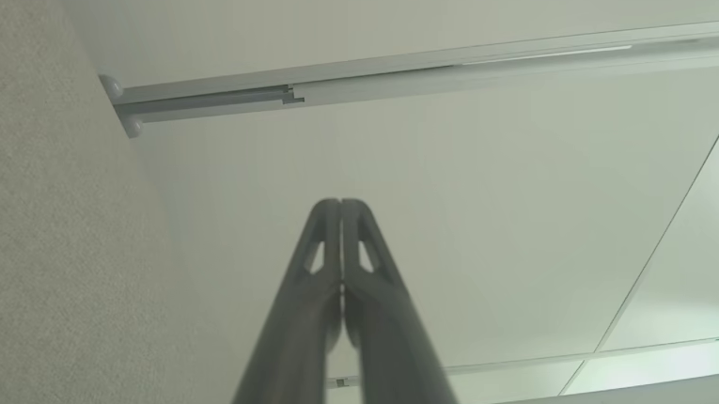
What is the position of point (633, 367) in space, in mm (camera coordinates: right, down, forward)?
(795, 482, 1371)

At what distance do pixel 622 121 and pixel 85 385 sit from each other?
2.727ft

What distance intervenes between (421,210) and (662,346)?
0.95 metres

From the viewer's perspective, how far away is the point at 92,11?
1.789 feet

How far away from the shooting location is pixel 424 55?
0.67 metres

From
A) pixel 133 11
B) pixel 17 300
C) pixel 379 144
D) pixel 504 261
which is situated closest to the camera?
pixel 17 300

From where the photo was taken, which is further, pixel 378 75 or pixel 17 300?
pixel 378 75

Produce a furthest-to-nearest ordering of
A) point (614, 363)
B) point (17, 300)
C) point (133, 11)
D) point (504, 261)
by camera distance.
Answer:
point (614, 363), point (504, 261), point (133, 11), point (17, 300)

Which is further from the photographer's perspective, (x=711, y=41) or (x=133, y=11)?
(x=711, y=41)

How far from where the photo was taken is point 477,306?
3.673 feet

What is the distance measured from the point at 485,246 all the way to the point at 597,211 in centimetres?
22.8

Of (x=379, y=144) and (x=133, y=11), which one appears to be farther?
(x=379, y=144)

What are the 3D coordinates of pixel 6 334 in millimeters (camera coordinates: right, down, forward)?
(-166, 63, 212)

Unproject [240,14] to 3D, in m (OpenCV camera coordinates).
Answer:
(-0.154, -0.241, 0.579)

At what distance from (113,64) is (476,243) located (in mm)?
729

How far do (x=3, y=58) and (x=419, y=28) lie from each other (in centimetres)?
51.0

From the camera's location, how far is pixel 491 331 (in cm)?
120.2

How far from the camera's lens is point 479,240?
957mm

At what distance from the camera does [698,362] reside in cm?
138.1

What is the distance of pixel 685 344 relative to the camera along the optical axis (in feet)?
4.35

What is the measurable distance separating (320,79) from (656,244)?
0.82 meters

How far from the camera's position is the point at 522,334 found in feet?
4.04

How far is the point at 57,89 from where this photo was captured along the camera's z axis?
28.3 centimetres
